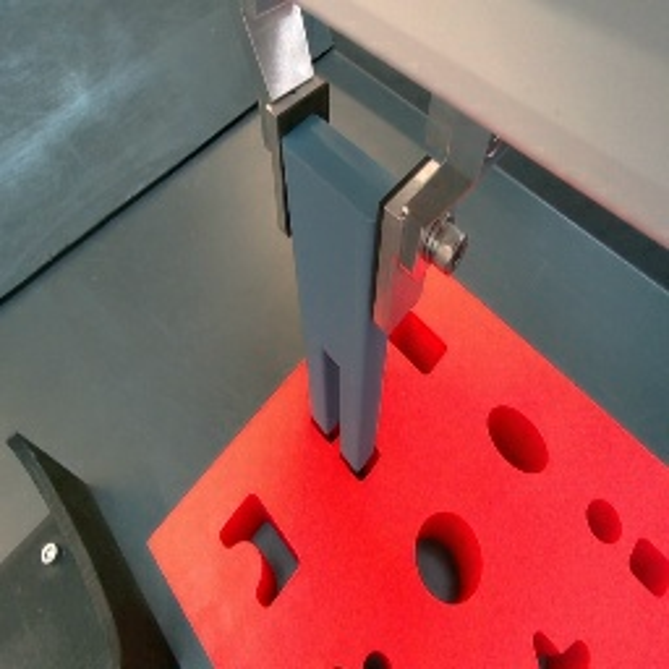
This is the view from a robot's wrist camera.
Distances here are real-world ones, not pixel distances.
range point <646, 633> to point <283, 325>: 265 millimeters
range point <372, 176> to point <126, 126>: 366 millimeters
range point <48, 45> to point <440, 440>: 418 millimeters
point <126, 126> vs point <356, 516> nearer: point <356, 516>
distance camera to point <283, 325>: 339 millimeters
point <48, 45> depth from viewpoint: 364 millimeters
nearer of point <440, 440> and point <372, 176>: point <372, 176>
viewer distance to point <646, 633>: 199 millimeters
